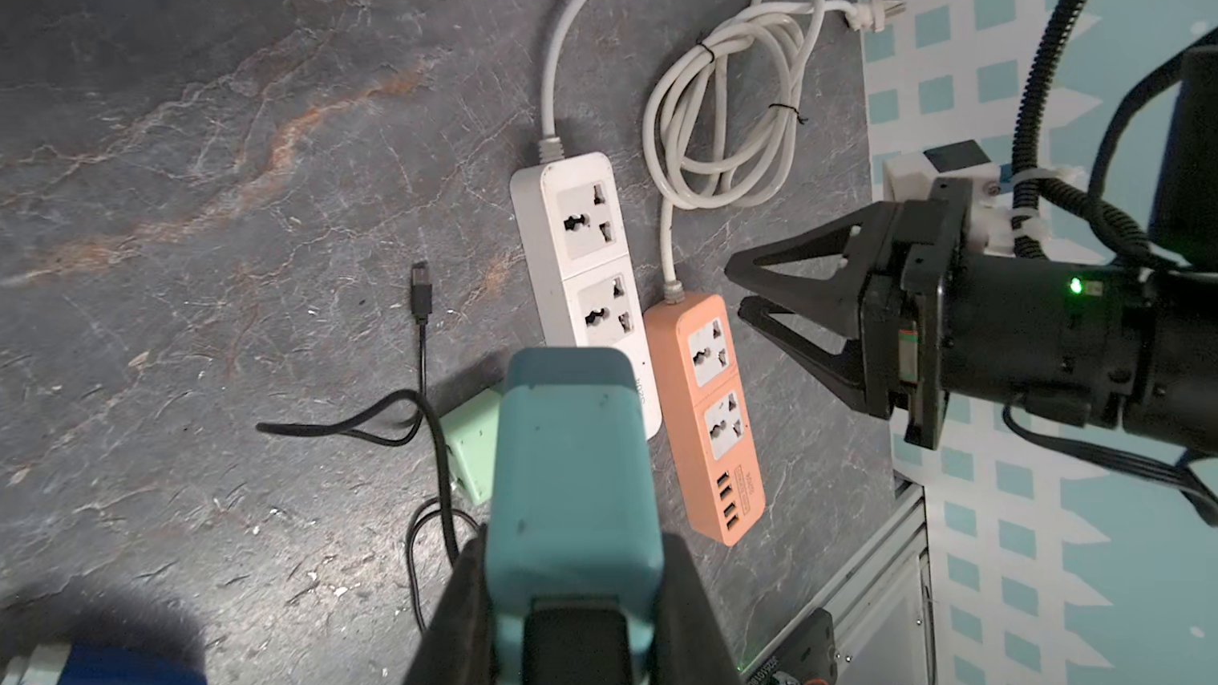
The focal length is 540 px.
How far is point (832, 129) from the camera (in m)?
0.487
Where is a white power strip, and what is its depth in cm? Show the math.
Pixel: (567, 192)
Endpoints: (539, 311), (637, 290)
Size in pixels = sqrt((637 - 539)^2 + (311 - 290)^2) = 100 px
True size ≈ 5.6 cm
Distance = focal length * true size / size in pixels = 540 * 5.6 / 100 = 30.2 cm
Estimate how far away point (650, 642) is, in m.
0.073
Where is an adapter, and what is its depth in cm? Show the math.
Pixel: (701, 392)
Endpoints: (682, 300), (732, 545)
Size in pixels = sqrt((732 - 682)^2 + (545 - 300)^2) = 250 px
True size ≈ 16.1 cm
Distance = focal length * true size / size in pixels = 540 * 16.1 / 250 = 34.8 cm
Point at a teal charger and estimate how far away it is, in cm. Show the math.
Pixel: (572, 549)
Endpoints: (485, 554), (661, 537)
Size in pixels = sqrt((661 - 485)^2 + (554 - 537)^2) = 177 px
True size ≈ 2.5 cm
Distance = focal length * true size / size in pixels = 540 * 2.5 / 177 = 7.6 cm
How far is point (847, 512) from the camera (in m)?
0.510
